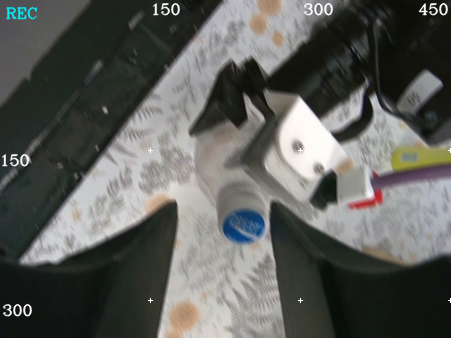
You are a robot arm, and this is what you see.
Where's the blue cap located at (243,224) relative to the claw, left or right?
right
